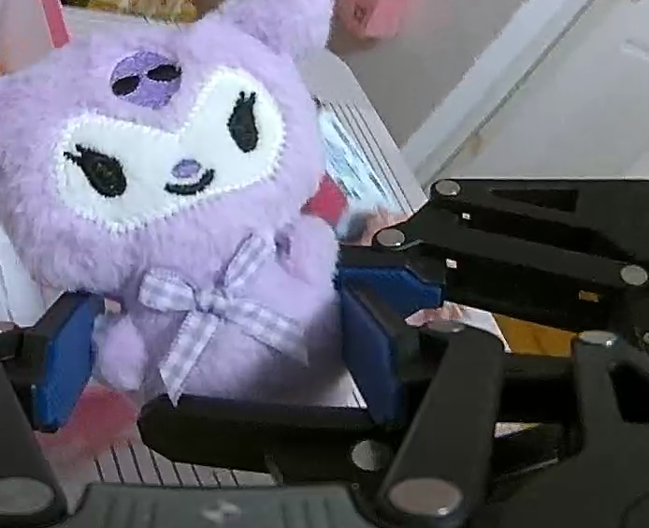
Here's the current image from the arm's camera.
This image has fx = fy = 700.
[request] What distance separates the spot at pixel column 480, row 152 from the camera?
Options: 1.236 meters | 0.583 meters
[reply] 1.236 meters
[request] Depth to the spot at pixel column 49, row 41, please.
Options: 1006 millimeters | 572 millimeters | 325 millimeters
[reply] 325 millimeters
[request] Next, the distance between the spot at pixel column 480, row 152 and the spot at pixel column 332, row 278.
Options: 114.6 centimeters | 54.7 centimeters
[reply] 114.6 centimeters
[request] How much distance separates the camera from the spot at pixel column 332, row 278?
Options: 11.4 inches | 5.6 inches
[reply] 5.6 inches
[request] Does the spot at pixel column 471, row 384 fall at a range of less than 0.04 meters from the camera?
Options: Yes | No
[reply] No
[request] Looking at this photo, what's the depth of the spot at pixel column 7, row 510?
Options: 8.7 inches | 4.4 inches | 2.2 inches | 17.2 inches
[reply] 2.2 inches
